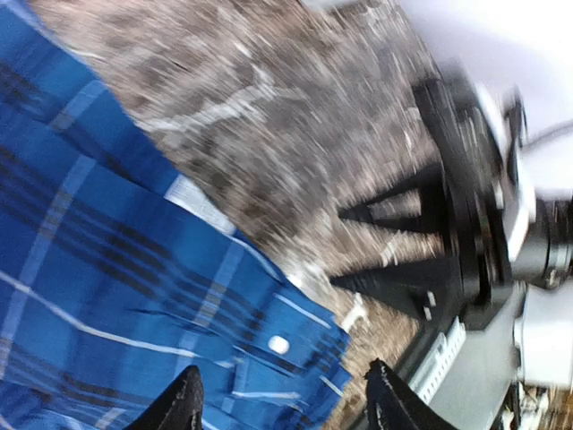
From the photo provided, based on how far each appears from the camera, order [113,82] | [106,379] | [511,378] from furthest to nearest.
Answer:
[511,378] > [113,82] > [106,379]

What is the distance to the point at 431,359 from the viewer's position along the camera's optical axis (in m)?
0.36

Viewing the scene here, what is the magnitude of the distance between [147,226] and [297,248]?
5.16 inches

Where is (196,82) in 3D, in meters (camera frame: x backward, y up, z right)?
(-0.236, 0.112, -0.069)

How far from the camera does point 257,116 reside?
0.26 m

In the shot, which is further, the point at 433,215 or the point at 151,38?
the point at 151,38

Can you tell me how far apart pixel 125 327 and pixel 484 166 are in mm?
220

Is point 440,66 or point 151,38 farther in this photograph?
point 440,66

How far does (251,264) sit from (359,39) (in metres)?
0.33

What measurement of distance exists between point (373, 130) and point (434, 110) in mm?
257

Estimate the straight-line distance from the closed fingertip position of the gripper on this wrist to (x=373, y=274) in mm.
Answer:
89

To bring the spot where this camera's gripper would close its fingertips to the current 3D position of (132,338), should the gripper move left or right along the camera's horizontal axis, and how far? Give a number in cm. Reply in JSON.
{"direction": "left", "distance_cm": 10.0}

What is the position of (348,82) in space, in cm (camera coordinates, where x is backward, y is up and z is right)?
(-33.0, 15.5, 8.2)

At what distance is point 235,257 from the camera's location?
221mm

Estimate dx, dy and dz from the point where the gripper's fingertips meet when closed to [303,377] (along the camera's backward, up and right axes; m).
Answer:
(-0.147, -0.085, 0.019)

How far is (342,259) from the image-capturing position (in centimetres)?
29.4

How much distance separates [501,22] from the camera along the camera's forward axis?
38.9 cm

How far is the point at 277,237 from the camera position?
0.853 ft

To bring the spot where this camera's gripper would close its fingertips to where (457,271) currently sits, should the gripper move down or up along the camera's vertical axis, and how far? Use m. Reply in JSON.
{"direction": "up", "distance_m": 0.026}

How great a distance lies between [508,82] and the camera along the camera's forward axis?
1.479ft

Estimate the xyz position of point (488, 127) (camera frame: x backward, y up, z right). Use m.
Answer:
(-0.095, 0.034, 0.080)

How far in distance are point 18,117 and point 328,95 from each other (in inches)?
11.30

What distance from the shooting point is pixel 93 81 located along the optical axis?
17.8 centimetres

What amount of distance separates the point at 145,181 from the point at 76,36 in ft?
0.47

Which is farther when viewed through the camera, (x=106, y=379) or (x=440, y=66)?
(x=440, y=66)

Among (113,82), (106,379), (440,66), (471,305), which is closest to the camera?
(471,305)

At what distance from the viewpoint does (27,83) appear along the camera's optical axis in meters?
0.15
